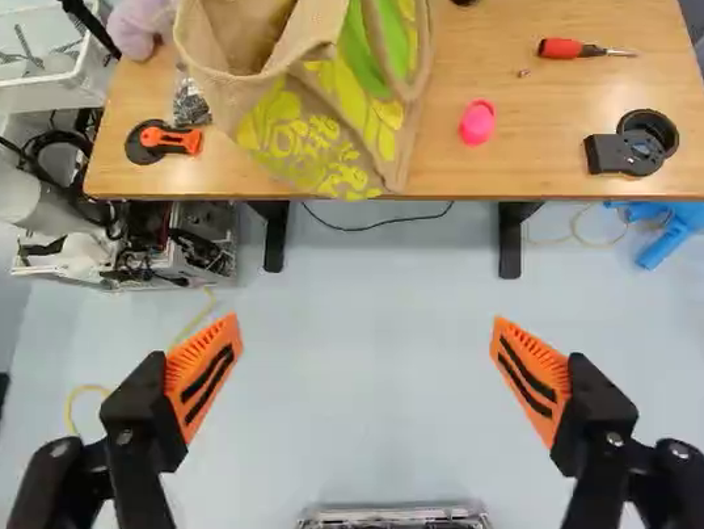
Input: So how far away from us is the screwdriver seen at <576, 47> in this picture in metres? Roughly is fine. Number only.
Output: 0.49
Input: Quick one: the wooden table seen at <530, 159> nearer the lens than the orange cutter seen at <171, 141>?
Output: Yes.
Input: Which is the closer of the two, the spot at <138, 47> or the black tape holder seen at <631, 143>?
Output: black tape holder seen at <631, 143>
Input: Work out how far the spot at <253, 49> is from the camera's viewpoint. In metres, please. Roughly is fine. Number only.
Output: 0.28
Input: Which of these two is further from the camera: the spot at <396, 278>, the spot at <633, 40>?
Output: spot at <396, 278>
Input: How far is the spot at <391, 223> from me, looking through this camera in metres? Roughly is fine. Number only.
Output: 1.21
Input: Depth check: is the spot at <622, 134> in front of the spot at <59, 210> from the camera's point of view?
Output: Yes.
